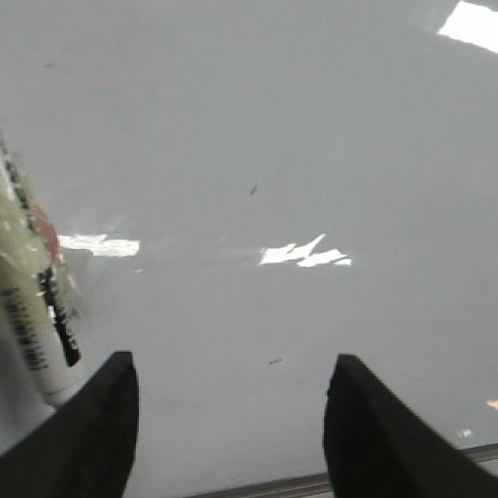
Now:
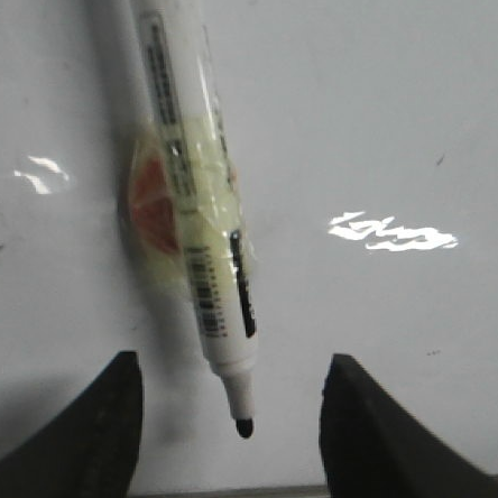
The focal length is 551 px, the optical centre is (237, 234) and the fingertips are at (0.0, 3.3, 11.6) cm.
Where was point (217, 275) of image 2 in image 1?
[29, 313]
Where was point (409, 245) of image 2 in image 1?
[237, 265]
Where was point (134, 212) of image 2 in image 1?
out of view
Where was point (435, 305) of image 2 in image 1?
[271, 316]
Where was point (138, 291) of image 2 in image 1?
out of view
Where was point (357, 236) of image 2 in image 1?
[185, 263]
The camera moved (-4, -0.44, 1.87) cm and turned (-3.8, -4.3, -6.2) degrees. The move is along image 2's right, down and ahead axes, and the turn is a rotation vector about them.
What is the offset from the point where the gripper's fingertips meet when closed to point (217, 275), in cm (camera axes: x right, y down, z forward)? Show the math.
Same point in image 1: (29, 313)
Lens distortion: small
Corrected for the turn = (29, 313) rotated by (3.8, 4.3, 6.2) degrees = (71, 255)
Shift in x = 71 − 217 = -146 px
Pixels from centre = 71 − 237 = -166 px
Depth = (focal length × move right − pixels from centre × move ahead) ÷ shift = (551 × (-4) − (-166) × 1.87) ÷ (-146) = (-2204 − (-310.42)) ÷ (-146) = -1893.58 ÷ (-146) = 13.0 cm
Right of the camera = (x − centre x) × depth ÷ focal length = (217 − 237) × 13.0 ÷ 551 = -0.5 cm
Down from the camera = (y − centre y) × depth ÷ focal length = (275 − 234) × 13.0 ÷ 551 = 1.0 cm
Offset = (right, down, depth) − fingertips = (-0.5, 1.0, 13.0) − (0.0, 3.3, 11.6) = (-0.5, -2.3, 1.4) cm
Between the fingers? no
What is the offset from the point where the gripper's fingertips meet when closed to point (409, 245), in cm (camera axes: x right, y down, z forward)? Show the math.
Same point in image 1: (237, 265)
Lens distortion: small
Corrected for the turn = (237, 265) rotated by (3.8, 4.3, 6.2) degrees = (277, 231)
Shift in x = 277 − 409 = -132 px
Pixels from centre = 277 − 237 = 40 px
Depth = (focal length × move right − pixels from centre × move ahead) ÷ shift = (551 × (-4) − 40 × 1.87) ÷ (-132) = (-2204 − 74.8) ÷ (-132) = -2278.8 ÷ (-132) = 17.3 cm
Right of the camera = (x − centre x) × depth ÷ focal length = (409 − 237) × 17.3 ÷ 551 = 5.4 cm
Down from the camera = (y − centre y) × depth ÷ focal length = (245 − 234) × 17.3 ÷ 551 = 0.3 cm
Offset = (right, down, depth) − fingertips = (5.4, 0.3, 17.3) − (0.0, 3.3, 11.6) = (5.4, -3.0, 5.7) cm
Between the fingers? no
